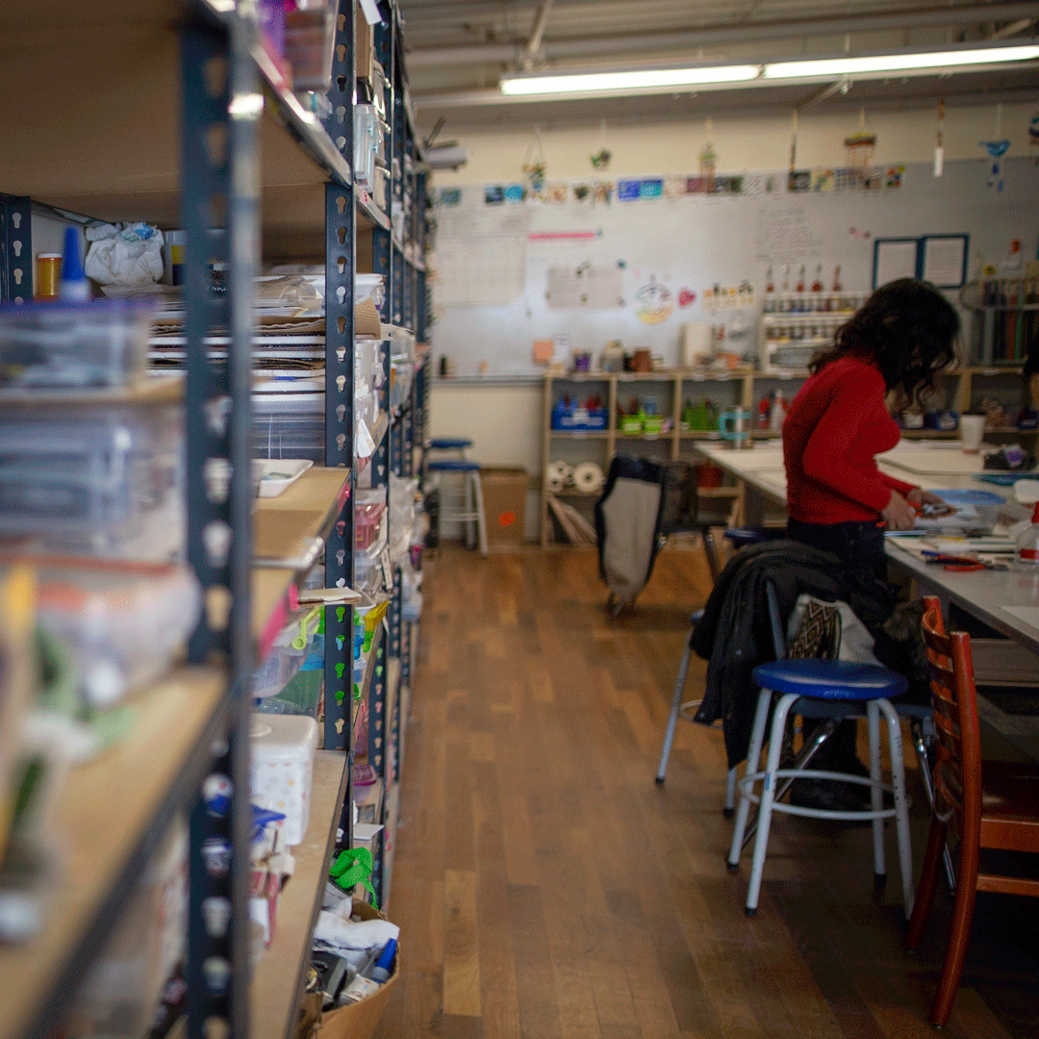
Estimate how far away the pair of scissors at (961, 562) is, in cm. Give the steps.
Edges: (924, 558), (1012, 562)
Real size across the view ≈ 22.6 cm
Size in the image = √((1012 - 924)² + (562 - 558)²) = 88 px
Focal length ≈ 950 px
Distance = focal length × real size / size in the image = 950 × 22.6 / 88 = 244.0 cm
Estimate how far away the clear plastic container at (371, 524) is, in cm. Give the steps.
Edges: (363, 503), (363, 550)
Real size across the view ≈ 9.1 cm
Size in the image = 550 - 503 = 47 px
Distance = focal length × real size / size in the image = 950 × 9.1 / 47 = 183.9 cm
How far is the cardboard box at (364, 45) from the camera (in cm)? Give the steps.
Edges: (359, 2), (359, 77)
Real size across the view ≈ 13.0 cm
Size in the image = 77 - 2 = 75 px
Distance = focal length × real size / size in the image = 950 × 13.0 / 75 = 164.7 cm
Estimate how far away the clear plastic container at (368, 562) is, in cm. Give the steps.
Edges: (383, 519), (381, 590)
Real size across the view ≈ 14.4 cm
Size in the image = √((383 - 381)² + (590 - 519)²) = 71 px
Distance = focal length × real size / size in the image = 950 × 14.4 / 71 = 192.7 cm
